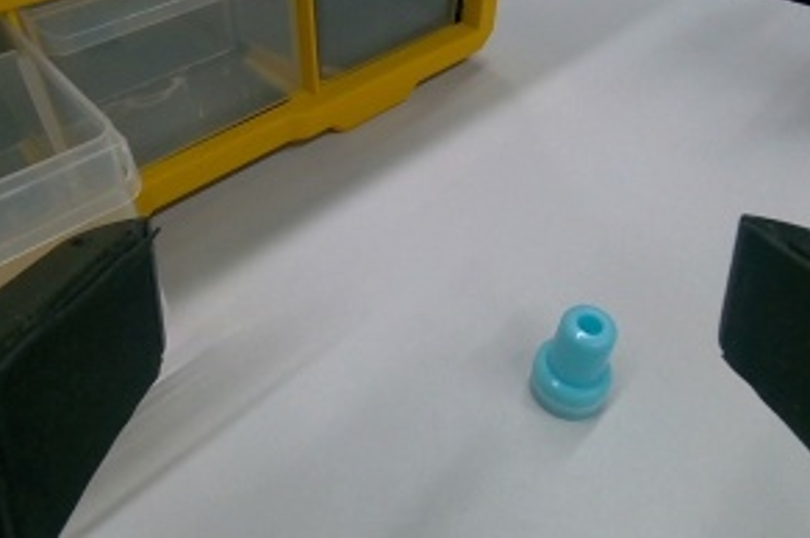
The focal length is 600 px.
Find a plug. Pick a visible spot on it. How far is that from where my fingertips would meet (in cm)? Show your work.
Where the fingertips would meet: pixel (429, 245), depth ≈ 11.4 cm
Plug: pixel (575, 361), depth ≈ 19.2 cm
Forward = object depth - fingertip depth = 19.2 - 11.4 = 7.8 cm
Right of the fingertips ≈ 5.3 cm
Down from the fingertips ≈ 4.2 cm
Straight-line distance = sqrt(forward^2 + right^2 + down^2) = sqrt(7.8^2 + 5.3^2 + 4.2^2) = 10.3 cm
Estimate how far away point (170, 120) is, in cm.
26.0
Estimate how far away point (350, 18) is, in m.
0.305
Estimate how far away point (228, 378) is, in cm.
21.5
